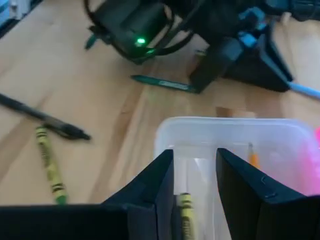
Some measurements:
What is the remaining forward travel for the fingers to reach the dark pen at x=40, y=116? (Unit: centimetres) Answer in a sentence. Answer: The axial distance from the jaws to the dark pen at x=40, y=116 is 11.3 centimetres.
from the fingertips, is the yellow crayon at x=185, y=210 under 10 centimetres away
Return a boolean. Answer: True
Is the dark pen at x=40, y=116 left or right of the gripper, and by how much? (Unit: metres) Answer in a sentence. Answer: The side offset from the fingertips to the dark pen at x=40, y=116 works out to 0.147 metres to the left.
